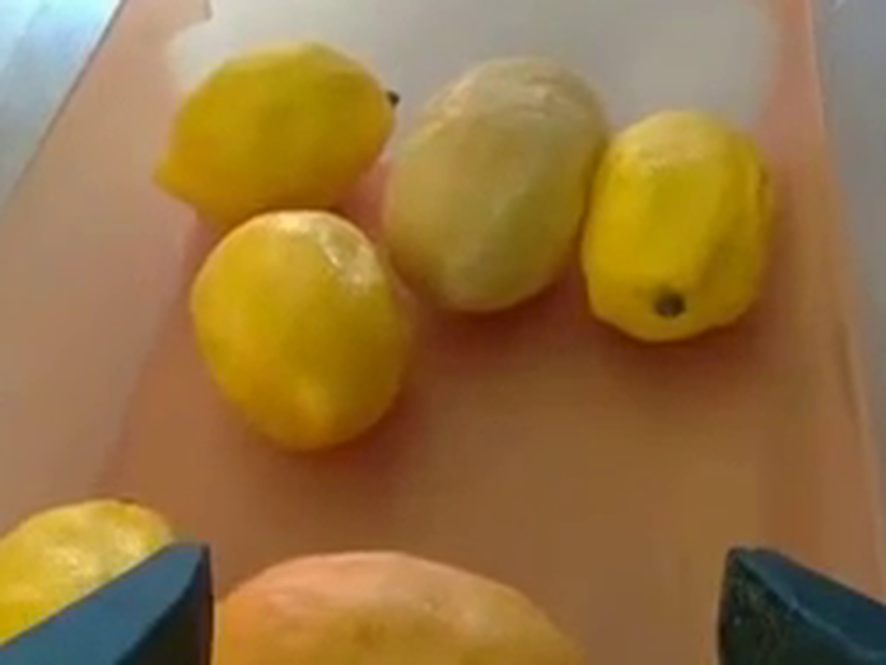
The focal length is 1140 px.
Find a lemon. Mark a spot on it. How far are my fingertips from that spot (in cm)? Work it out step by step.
Where the fingertips would meet: at (479, 595), depth ~ 11.0 cm
Lemon: at (299, 302), depth ~ 25.5 cm
Forward = object depth - fingertip depth = 25.5 - 11.0 = 14.5 cm
Right of the fingertips ~ -2.7 cm
Down from the fingertips ~ -4.0 cm
Straight-line distance = sqrt(forward**2 + right**2 + down**2) = sqrt(14.5**2 + (-2.7)**2 + (-4.0)**2) = 15.3 cm
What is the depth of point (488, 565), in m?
0.254
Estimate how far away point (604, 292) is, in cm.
27.2
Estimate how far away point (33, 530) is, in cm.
22.3
